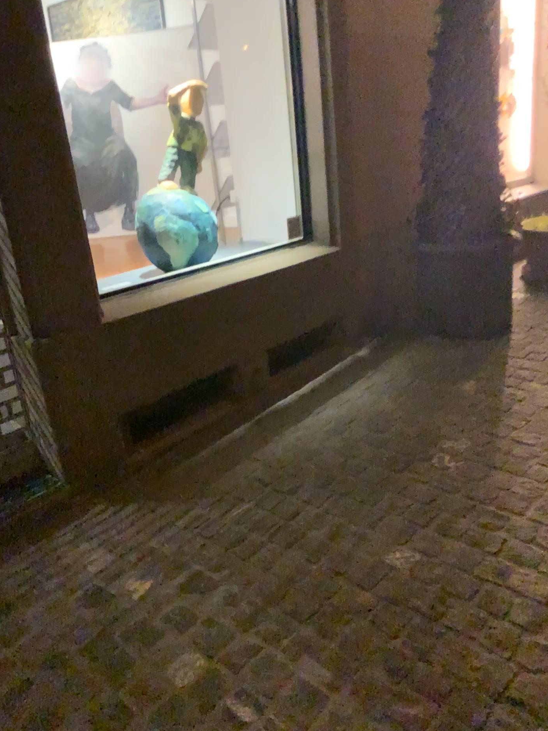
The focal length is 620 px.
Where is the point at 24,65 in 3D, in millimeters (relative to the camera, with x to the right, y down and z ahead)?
(-782, -942, 1920)

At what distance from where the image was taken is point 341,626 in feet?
5.48

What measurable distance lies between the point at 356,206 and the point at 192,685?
2.74 m

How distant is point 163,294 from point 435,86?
1842 millimetres

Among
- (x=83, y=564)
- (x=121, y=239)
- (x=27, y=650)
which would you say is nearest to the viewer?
(x=27, y=650)

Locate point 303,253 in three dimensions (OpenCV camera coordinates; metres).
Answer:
(0.16, -0.59, 3.25)

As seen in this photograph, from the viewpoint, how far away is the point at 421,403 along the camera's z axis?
279 centimetres

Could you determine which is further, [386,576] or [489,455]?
[489,455]

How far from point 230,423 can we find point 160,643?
121 cm

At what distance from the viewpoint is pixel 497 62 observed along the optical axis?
311 centimetres

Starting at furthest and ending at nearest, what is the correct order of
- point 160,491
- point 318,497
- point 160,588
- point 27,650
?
point 160,491 > point 318,497 > point 160,588 > point 27,650

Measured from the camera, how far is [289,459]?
247 cm

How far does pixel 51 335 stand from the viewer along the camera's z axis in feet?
7.09

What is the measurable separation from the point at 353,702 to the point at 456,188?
102 inches

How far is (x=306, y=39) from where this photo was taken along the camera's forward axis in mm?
3071

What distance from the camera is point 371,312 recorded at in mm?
3704

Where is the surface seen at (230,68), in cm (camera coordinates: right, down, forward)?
(-26, -174, 359)

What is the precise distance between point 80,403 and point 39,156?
87cm

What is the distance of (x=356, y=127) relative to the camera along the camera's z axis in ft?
11.5

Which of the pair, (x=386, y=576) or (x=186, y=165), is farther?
(x=186, y=165)

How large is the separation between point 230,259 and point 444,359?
1.22m

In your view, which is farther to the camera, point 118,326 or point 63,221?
point 118,326

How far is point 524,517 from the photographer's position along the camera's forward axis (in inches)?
78.9
